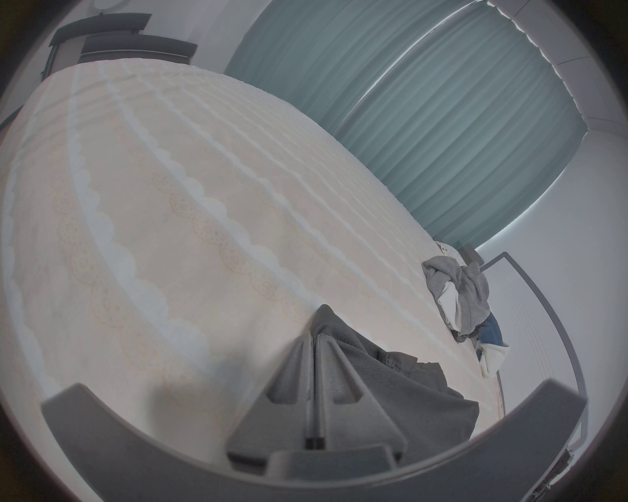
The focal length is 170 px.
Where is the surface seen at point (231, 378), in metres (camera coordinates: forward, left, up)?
(0.069, 0.042, -0.065)

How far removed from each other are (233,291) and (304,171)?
248mm

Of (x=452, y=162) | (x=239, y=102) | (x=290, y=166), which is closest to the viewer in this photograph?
(x=290, y=166)

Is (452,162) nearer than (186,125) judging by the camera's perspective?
No

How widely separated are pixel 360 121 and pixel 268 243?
5.120 feet

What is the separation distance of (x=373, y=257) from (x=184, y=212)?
0.771ft

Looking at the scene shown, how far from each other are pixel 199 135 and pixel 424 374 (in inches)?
15.08

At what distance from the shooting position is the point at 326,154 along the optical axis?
48.5 centimetres

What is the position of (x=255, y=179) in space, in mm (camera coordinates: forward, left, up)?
(177, 65, 80)

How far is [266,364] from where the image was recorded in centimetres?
8.4

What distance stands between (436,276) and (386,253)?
20.5 cm

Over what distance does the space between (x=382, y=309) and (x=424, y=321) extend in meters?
0.125

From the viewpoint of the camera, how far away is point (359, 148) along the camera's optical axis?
51.14 inches

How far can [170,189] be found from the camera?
104 mm

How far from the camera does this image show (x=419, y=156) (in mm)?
1139

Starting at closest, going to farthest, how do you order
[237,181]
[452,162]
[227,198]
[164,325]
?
[164,325], [227,198], [237,181], [452,162]

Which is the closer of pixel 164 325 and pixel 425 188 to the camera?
pixel 164 325

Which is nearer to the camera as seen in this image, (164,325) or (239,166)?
(164,325)

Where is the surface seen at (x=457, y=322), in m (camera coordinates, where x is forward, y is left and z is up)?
(0.291, -0.322, -0.160)

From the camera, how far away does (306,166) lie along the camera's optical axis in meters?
0.302

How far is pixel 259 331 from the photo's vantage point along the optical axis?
93 millimetres

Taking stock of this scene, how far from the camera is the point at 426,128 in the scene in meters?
1.006

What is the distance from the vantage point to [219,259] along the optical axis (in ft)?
0.339
